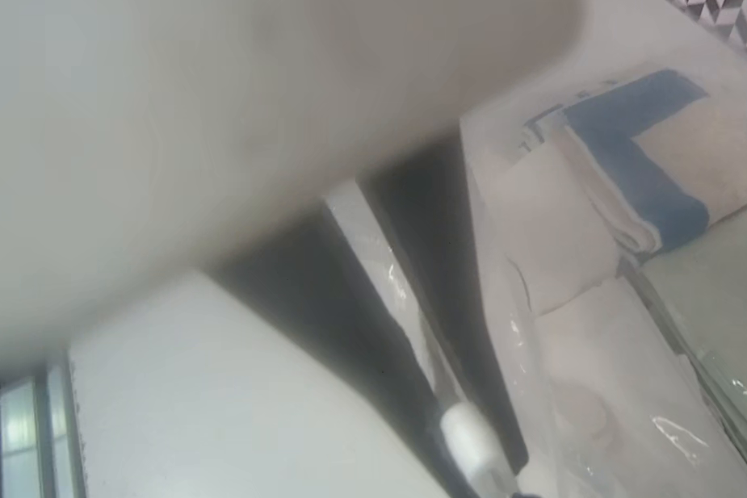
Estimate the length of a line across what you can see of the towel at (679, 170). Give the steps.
Actual size ≈ 16.9 cm
Edge pixels: (613, 87), (718, 219)
Size in pixels = √((718 − 613)² + (219 − 87)²) = 169 px
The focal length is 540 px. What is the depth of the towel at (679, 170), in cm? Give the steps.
Distance from the camera = focal length × actual size / size in pixels = 540 × 16.9 / 169 = 54.0 cm
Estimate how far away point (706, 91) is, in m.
0.587
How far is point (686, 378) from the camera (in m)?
0.383
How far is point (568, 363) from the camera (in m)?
0.386
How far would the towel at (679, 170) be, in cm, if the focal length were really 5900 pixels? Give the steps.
Distance from the camera = focal length × actual size / size in pixels = 5900 × 16.9 / 169 = 590.0 cm
